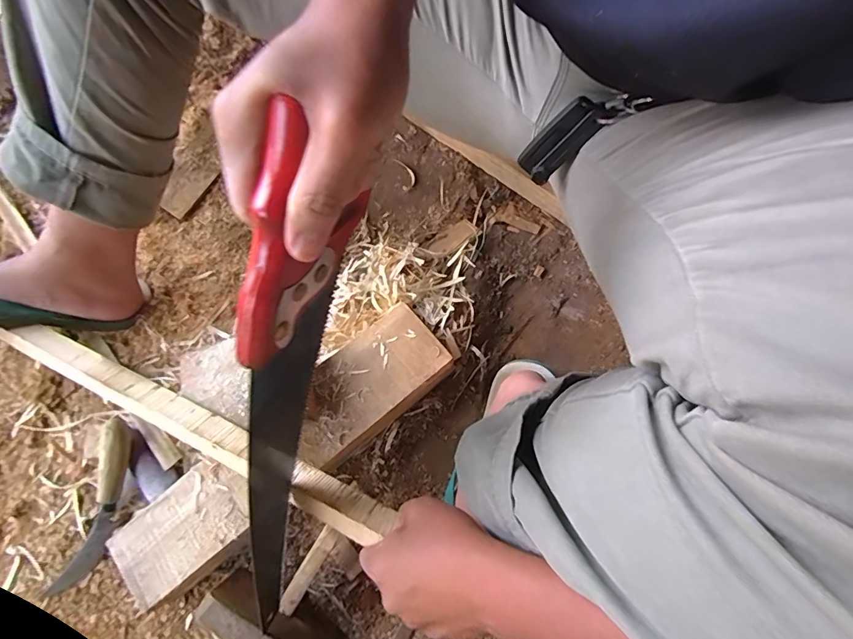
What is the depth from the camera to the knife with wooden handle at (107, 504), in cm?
49.4
